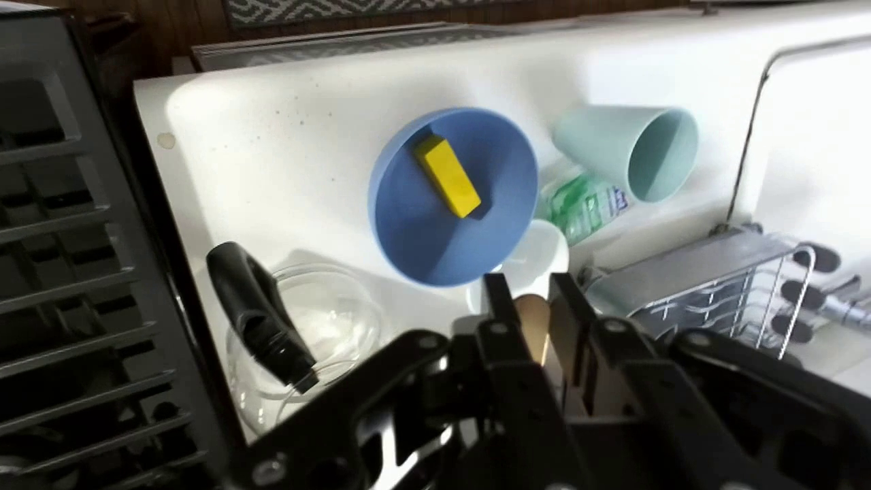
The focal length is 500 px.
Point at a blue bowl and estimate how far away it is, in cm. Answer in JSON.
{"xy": [443, 247], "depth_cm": 50.9}
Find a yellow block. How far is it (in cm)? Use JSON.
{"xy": [433, 152], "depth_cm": 46.6}
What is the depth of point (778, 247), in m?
0.65
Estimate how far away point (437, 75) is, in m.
0.47
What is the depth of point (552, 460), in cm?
7.5
